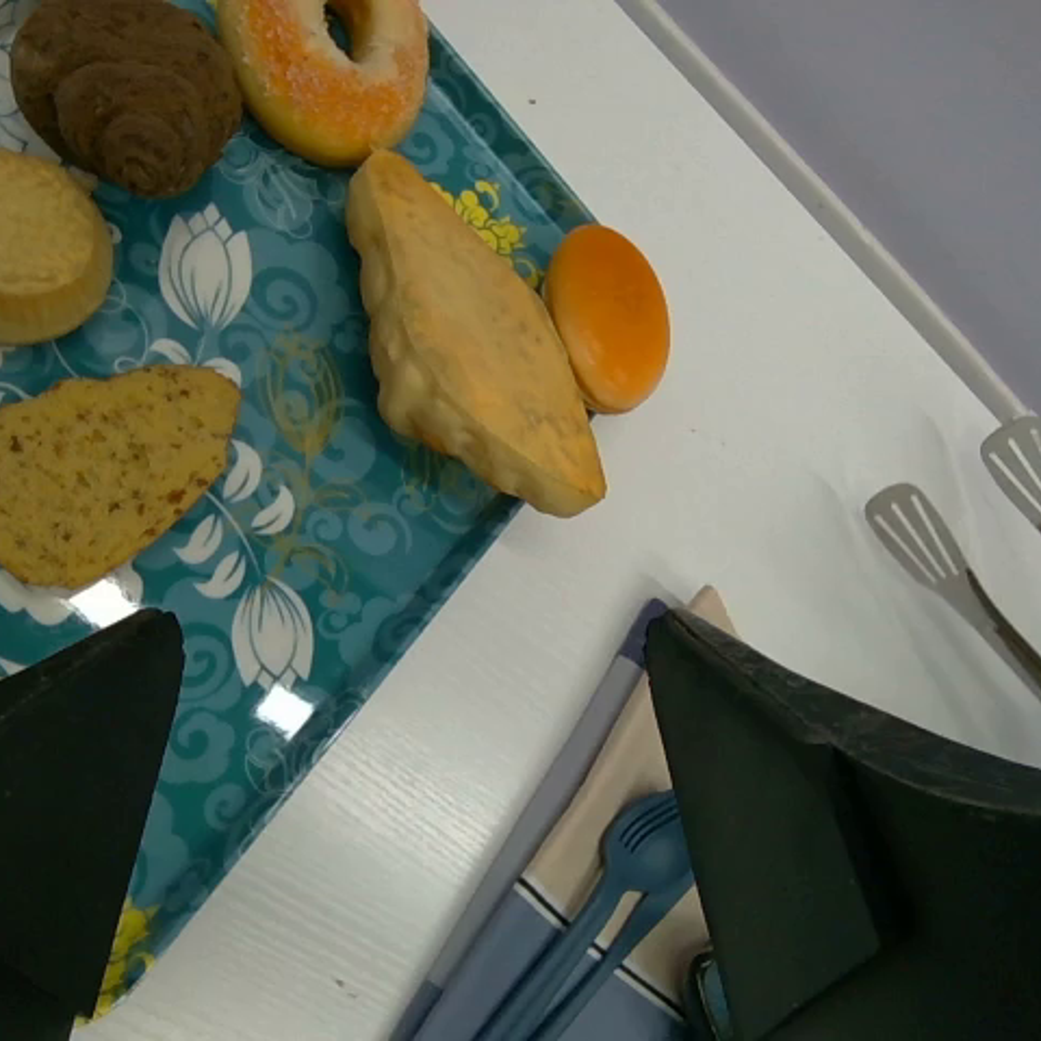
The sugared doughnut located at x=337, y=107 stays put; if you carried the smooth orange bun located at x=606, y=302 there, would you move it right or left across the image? left
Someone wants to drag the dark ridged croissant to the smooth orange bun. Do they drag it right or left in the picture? right
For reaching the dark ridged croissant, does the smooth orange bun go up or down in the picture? up
